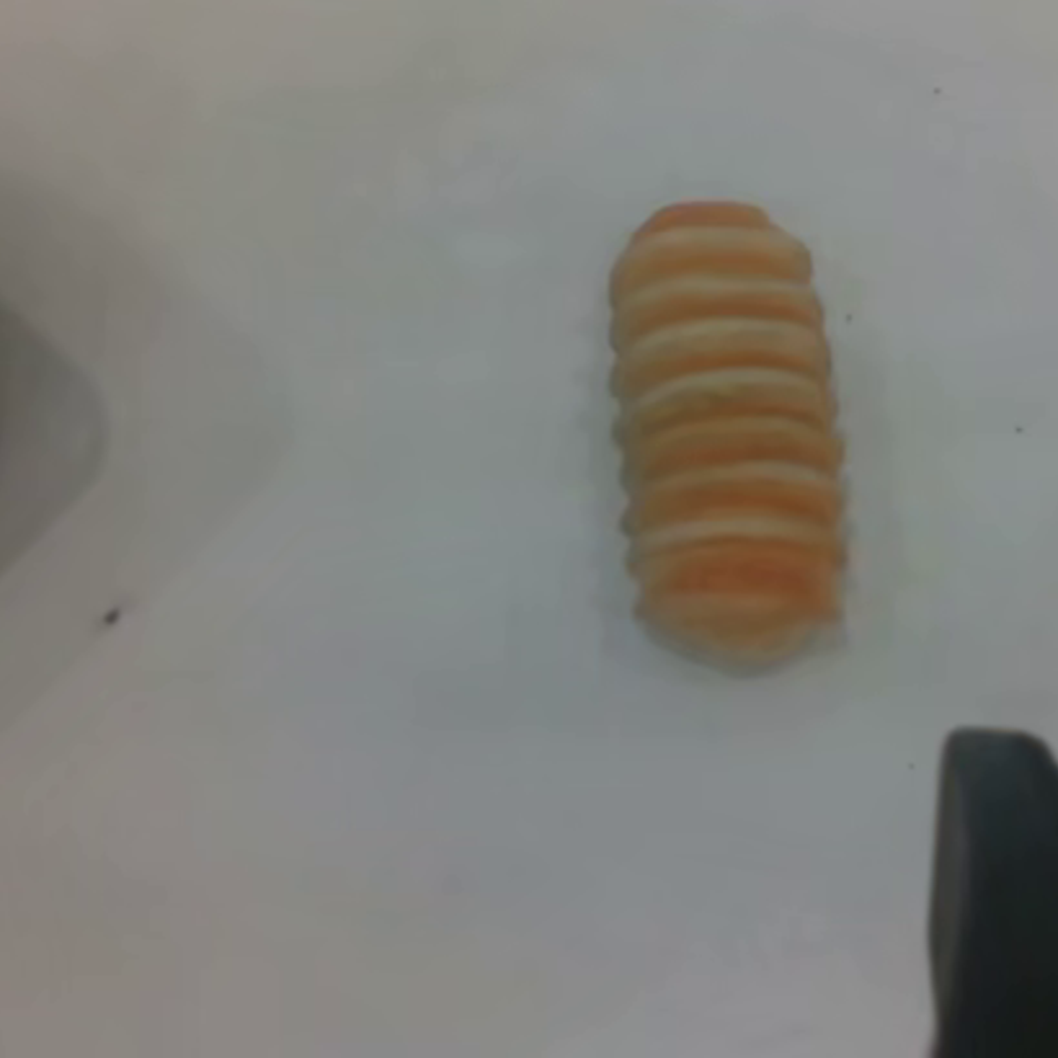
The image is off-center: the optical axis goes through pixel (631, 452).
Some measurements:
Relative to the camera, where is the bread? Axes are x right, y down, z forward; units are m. (0.026, -0.003, 0.425)
